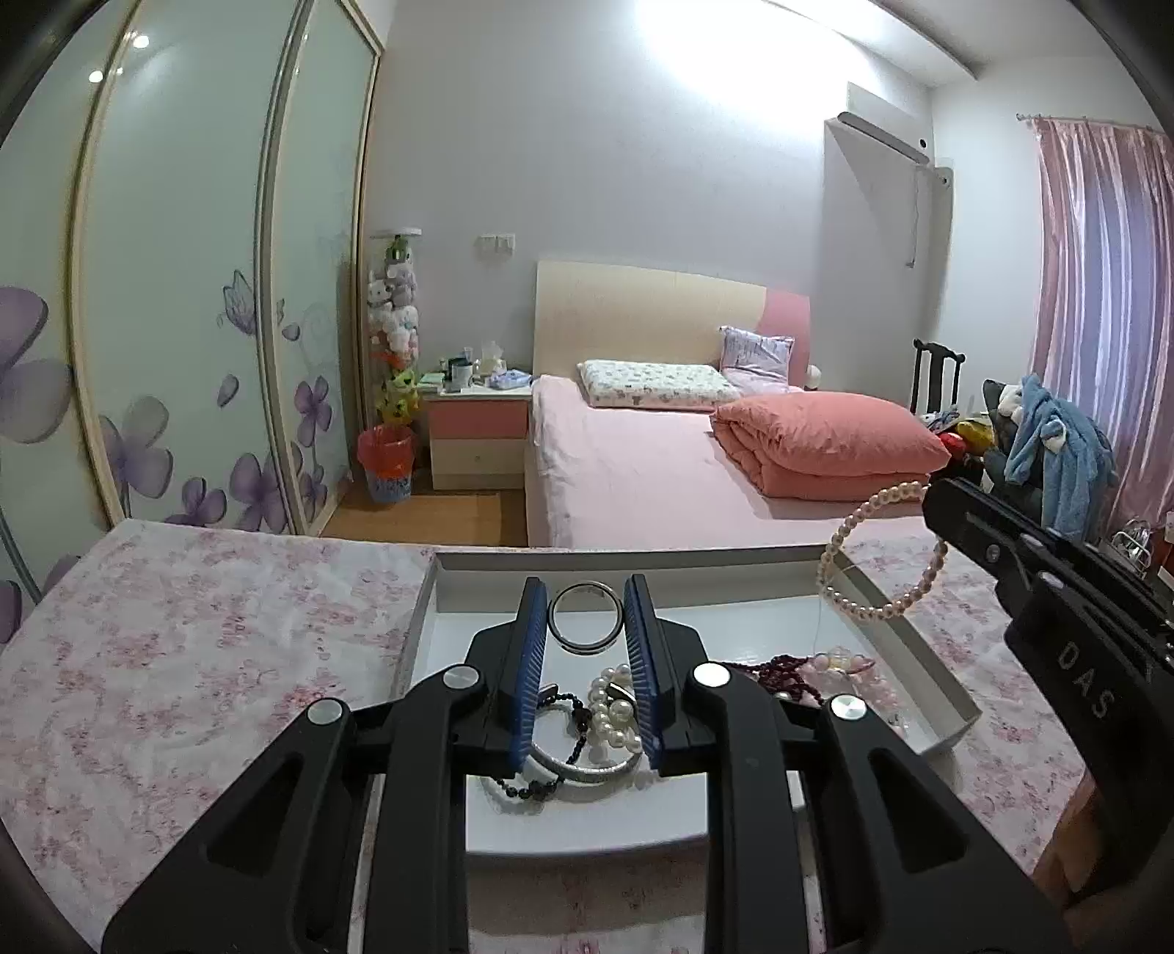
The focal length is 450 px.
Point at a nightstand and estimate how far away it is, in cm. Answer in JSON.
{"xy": [478, 428], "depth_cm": 189.0}
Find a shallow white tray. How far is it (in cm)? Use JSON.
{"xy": [752, 604], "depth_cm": 31.8}
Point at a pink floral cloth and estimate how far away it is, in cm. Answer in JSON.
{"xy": [234, 630], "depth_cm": 23.4}
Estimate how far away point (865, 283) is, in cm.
217.1
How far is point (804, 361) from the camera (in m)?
2.216
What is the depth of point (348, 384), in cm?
186.9
